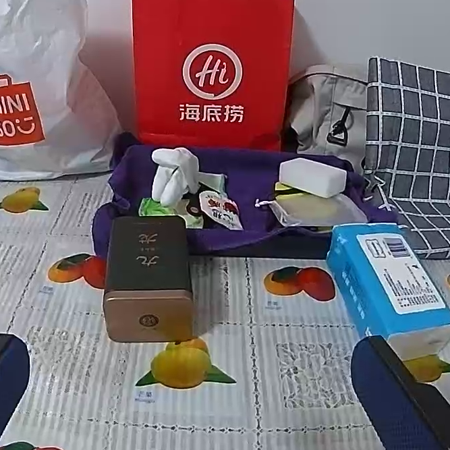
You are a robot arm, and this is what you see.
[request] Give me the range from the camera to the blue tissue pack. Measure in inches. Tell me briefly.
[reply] It's 14.6 inches away.
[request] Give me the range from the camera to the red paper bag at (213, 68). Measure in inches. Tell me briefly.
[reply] It's 22.2 inches away.
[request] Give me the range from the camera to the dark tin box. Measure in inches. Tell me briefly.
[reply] It's 14.2 inches away.
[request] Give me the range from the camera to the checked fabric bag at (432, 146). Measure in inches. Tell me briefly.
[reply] It's 22.1 inches away.
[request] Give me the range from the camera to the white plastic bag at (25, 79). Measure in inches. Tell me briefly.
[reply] It's 19.0 inches away.
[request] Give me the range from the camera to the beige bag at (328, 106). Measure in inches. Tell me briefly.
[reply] It's 24.0 inches away.
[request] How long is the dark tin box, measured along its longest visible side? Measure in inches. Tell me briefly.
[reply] I'd guess 5.1 inches.
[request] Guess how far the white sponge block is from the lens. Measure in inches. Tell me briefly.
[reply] That's 20.7 inches.
